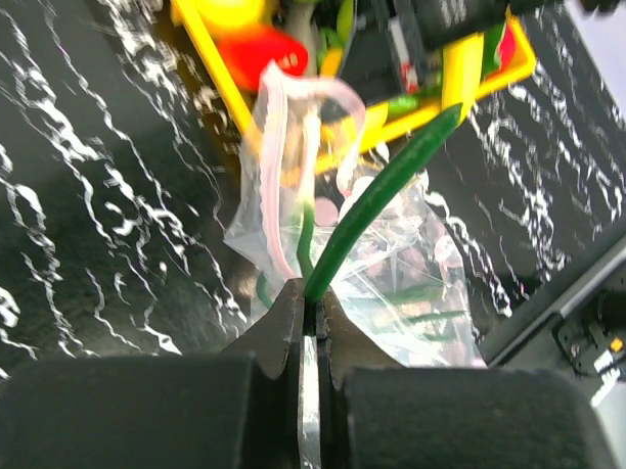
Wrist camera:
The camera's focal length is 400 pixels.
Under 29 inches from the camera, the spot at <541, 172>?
yes
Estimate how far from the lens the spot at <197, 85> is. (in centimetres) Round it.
40 centimetres
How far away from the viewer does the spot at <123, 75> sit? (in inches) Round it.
15 inches
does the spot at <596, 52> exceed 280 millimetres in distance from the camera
yes
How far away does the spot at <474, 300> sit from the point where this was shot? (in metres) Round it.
0.47 metres
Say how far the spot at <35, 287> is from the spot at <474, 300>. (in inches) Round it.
18 inches
